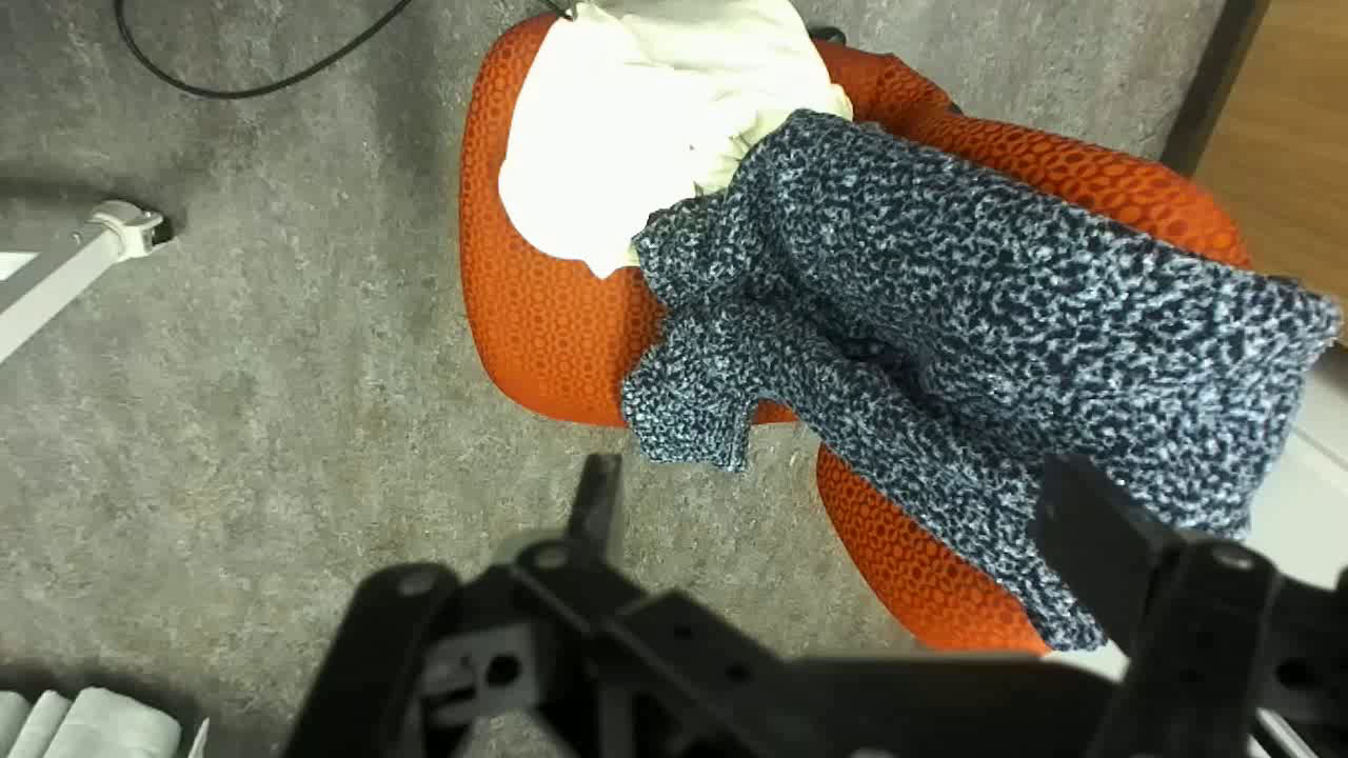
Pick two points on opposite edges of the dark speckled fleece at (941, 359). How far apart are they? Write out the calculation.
Actual size ≈ 58.1 cm
Endpoints: (648, 225), (1249, 500)
Apparent size = √((1249 - 648)² + (500 - 225)²) = 661 px
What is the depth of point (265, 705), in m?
1.904
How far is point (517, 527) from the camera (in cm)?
176.8
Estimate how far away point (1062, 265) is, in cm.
49.9
